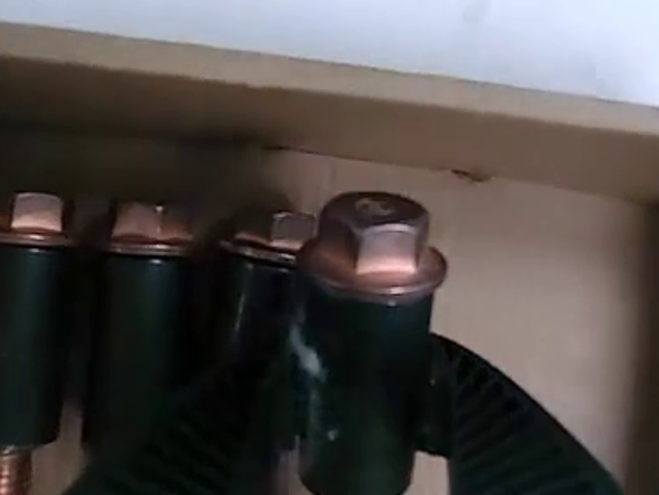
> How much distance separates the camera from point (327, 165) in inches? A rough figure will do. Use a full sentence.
The estimated depth of point (327, 165) from the camera is 6 in.
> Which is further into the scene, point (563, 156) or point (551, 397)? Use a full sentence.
Of point (563, 156) and point (551, 397), the one farther from the camera is point (551, 397).
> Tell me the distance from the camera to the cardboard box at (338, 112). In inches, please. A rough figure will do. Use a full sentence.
The cardboard box at (338, 112) lies at roughly 5 in from the camera.
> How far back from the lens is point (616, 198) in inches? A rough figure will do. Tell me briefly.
The range from the camera to point (616, 198) is 6 in.
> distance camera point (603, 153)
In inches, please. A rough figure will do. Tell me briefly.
Point (603, 153) has a depth from the camera of 5 in.
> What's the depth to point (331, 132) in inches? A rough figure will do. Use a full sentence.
The estimated depth of point (331, 132) from the camera is 5 in.
